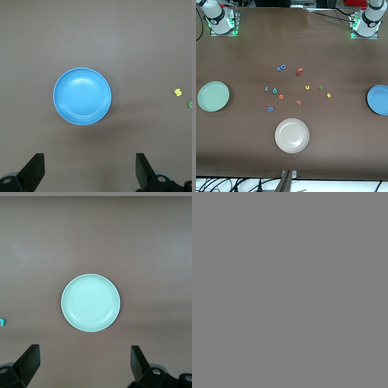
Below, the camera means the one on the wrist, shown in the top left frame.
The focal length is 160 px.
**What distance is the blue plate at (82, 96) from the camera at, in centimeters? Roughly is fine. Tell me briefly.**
The camera is separated from the blue plate at (82, 96) by 54 centimeters.

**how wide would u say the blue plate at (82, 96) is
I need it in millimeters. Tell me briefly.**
The real-world width of the blue plate at (82, 96) is close to 199 millimeters.

